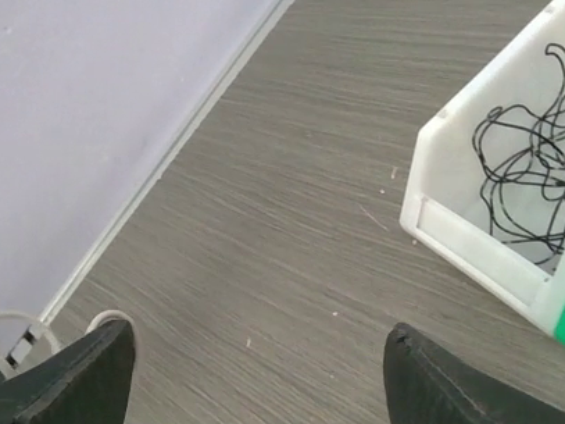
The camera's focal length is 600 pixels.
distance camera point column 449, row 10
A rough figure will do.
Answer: 54cm
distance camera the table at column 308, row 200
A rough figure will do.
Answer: 49cm
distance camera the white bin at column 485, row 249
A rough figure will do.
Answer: 34cm
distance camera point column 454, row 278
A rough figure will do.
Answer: 38cm
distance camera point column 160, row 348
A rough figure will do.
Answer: 48cm
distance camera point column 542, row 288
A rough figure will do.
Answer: 30cm
